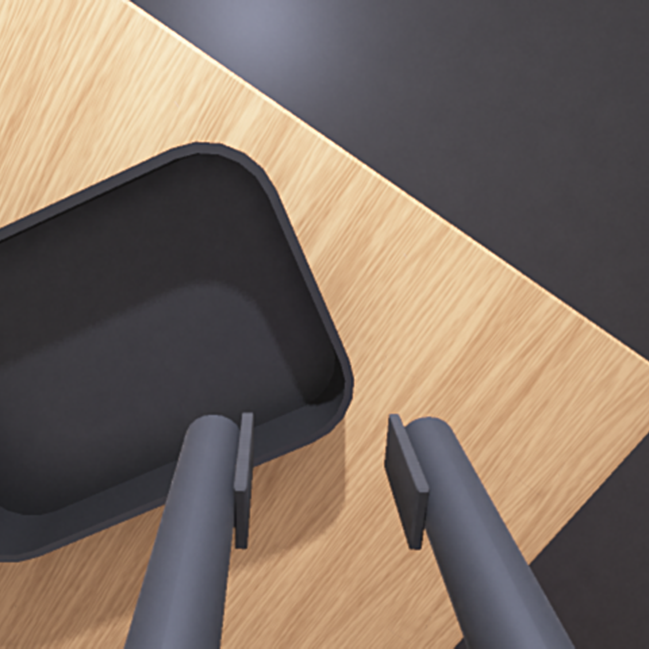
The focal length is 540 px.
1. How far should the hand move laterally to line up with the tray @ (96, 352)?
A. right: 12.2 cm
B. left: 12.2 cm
B. left: 12.2 cm
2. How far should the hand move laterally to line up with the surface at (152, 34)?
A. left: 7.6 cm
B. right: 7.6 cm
A. left: 7.6 cm
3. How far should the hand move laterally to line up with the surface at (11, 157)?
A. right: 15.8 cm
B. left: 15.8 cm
B. left: 15.8 cm
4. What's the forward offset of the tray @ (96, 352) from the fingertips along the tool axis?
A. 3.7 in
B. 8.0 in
B. 8.0 in
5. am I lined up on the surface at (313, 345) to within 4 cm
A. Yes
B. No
B. No
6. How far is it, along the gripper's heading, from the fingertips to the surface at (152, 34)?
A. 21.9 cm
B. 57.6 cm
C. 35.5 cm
A. 21.9 cm
